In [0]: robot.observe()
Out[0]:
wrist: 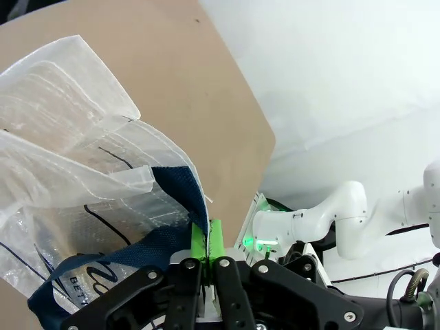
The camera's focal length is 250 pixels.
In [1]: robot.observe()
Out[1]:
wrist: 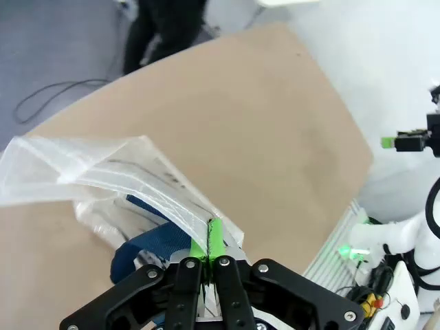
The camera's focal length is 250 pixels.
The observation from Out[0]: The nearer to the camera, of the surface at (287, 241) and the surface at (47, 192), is the surface at (47, 192).
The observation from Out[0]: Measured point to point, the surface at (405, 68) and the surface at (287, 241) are 977 millimetres apart.
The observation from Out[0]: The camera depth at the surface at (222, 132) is 570 millimetres.
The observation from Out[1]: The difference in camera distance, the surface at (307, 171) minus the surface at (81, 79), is -631 millimetres.
